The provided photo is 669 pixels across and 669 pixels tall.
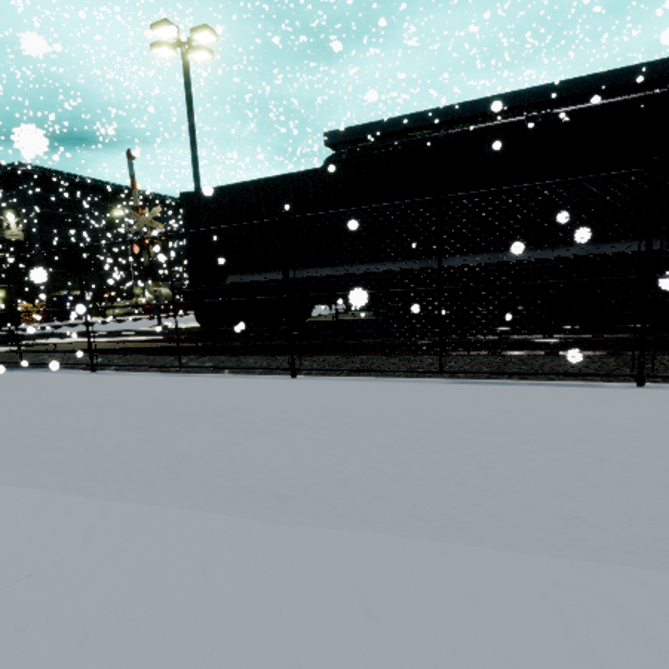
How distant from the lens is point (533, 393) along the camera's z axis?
494cm

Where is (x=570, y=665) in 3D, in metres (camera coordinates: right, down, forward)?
(0.61, 0.86, 1.17)

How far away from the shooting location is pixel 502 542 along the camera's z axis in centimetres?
268

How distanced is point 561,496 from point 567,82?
27.2 m

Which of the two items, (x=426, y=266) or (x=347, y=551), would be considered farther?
(x=426, y=266)

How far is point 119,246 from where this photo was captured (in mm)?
55724

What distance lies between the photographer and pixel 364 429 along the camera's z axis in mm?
4017

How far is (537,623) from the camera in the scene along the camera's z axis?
1.34 m

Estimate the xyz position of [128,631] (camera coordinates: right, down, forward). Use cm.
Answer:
(-63, 90, 135)

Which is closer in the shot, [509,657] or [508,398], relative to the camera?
[509,657]

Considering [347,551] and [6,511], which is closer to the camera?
[347,551]

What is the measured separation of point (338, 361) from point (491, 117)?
24.6m

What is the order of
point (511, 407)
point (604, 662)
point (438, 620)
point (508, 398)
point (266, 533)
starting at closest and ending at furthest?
point (604, 662)
point (438, 620)
point (266, 533)
point (511, 407)
point (508, 398)

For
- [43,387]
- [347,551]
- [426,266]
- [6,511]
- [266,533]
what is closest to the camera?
[347,551]

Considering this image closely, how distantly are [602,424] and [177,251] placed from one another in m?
66.3

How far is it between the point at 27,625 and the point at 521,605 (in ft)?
5.09

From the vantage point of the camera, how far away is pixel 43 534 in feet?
6.52

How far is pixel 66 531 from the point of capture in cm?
201

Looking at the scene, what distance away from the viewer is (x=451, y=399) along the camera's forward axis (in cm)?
488

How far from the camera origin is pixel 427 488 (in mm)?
3211

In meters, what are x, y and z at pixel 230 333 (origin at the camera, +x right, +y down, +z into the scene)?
(-3.05, 0.02, 13.84)

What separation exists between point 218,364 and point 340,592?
6.65 m

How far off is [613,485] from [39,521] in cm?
326
